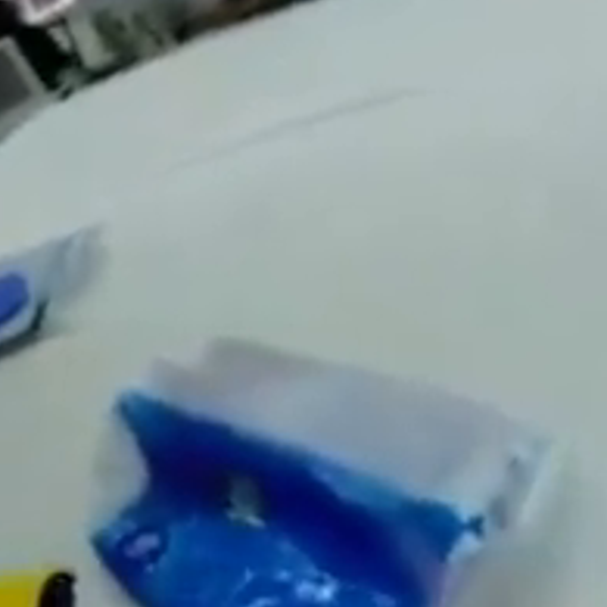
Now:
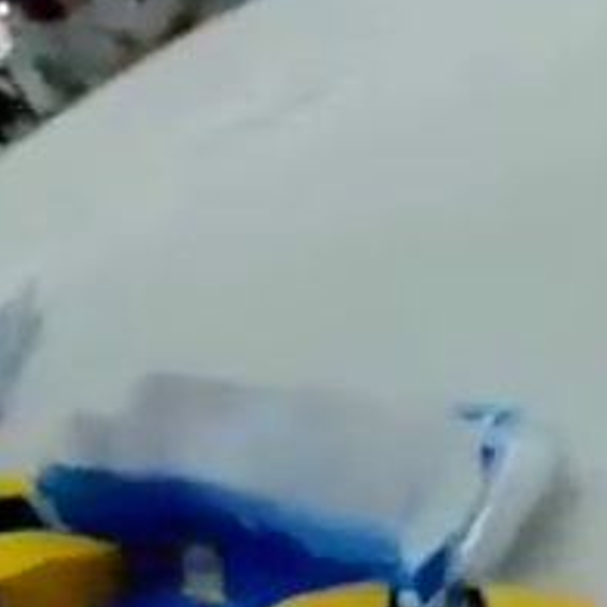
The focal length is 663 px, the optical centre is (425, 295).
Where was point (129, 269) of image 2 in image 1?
[195, 223]
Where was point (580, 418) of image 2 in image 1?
[583, 387]
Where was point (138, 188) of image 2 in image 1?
[206, 153]
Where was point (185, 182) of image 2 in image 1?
[254, 154]
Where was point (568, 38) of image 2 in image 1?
out of view
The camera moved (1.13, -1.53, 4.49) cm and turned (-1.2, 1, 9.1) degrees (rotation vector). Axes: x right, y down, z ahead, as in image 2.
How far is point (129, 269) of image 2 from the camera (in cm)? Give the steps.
Match in image 1: (195, 223)
Lens distortion: too large to triangulate
Depth ≈ 35.7 cm
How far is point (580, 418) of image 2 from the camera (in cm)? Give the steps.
Match in image 1: (583, 387)
Lens distortion: small
Corrected for the turn = (583, 387) rotated by (1.2, -1, -9.1) degrees = (582, 348)
Disparity in y = 348 - 418 = -70 px
Pixels from centre = 348 - 295 = 53 px
Depth = (focal length × move down - pixels from centre × move ahead) / disparity = (663 × (-1.53) - 53 × 4.49) / (-70) = (-1014.39 - 237.97) / (-70) = -1252.36 / (-70) = 17.9 cm
